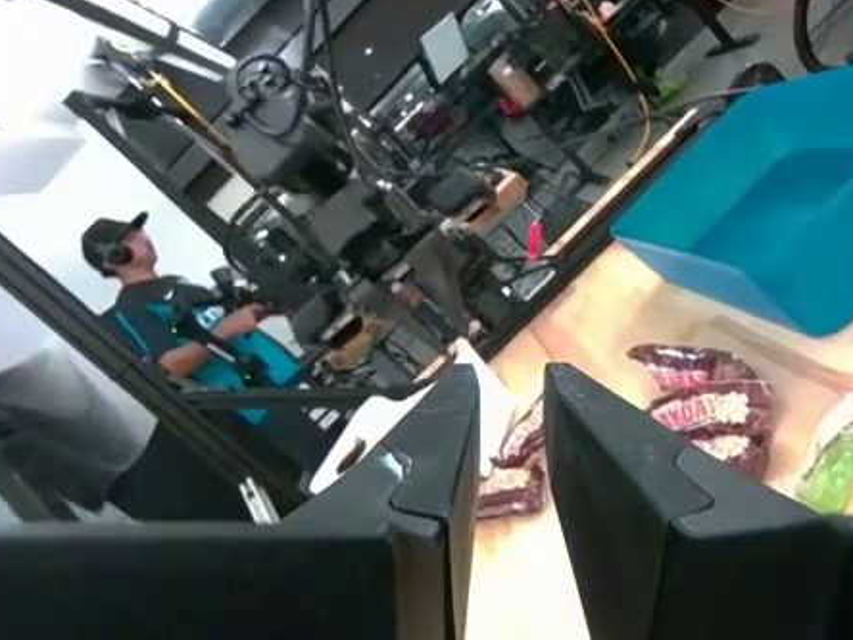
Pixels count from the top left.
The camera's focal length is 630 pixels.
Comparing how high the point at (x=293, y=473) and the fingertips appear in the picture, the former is lower.
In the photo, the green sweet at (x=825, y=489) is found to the right of the gripper.
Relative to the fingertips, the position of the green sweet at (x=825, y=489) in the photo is lower.
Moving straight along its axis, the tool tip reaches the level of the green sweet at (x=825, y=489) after 5.5 inches.
